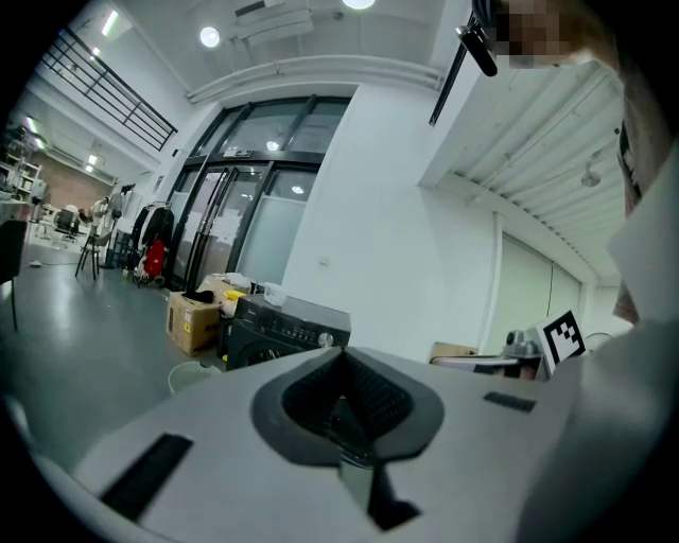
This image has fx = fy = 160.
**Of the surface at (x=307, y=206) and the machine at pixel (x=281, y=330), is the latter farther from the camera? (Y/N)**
N

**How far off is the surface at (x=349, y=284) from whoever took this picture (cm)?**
It's 156.3 centimeters away.

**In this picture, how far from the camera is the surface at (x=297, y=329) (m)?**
0.679 meters or so.

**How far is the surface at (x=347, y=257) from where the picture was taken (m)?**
Estimated at 1.584 meters.

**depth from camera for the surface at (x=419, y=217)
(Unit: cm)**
It's about 157.1 centimeters away.

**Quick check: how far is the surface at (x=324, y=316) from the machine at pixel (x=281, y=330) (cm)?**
Around 24.9 centimeters.

